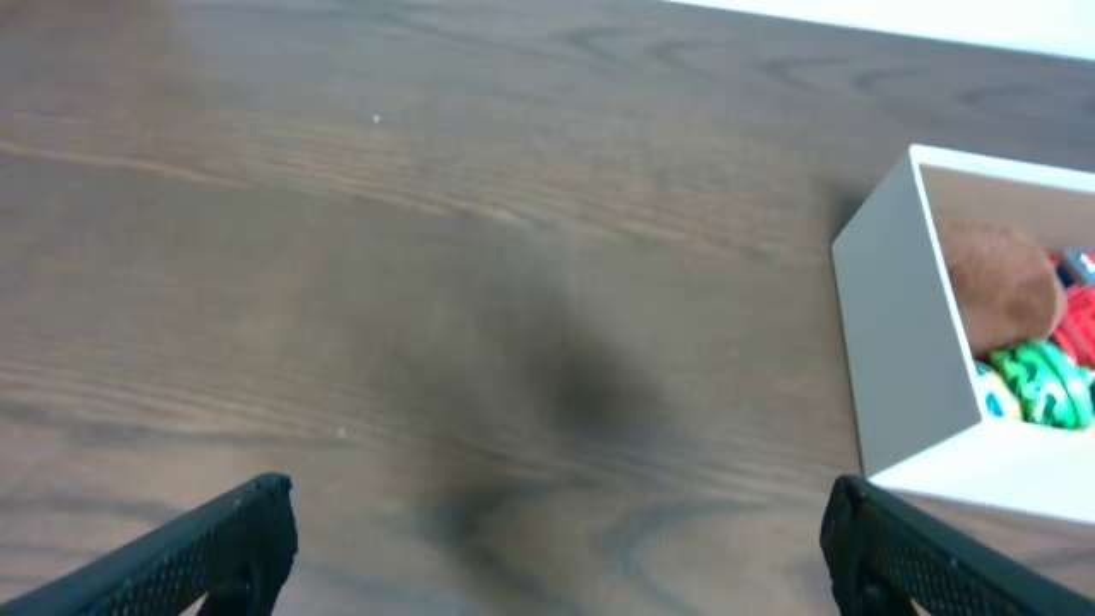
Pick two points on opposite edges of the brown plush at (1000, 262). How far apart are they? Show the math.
Physical span ≈ 7.3 cm
Edges: (988, 220), (1023, 340)
Apparent span = √((1023 − 988)² + (340 − 220)²) = 125 px
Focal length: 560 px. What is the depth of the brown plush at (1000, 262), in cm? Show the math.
Depth = focal length × physical span ÷ apparent span = 560 × 7.3 ÷ 125 = 32.7 cm
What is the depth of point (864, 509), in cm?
8.3
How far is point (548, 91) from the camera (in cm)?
49.9
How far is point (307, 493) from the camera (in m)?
0.305
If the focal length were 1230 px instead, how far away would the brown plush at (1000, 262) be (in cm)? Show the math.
Depth = focal length × physical span ÷ apparent span = 1230 × 7.3 ÷ 125 = 71.8 cm
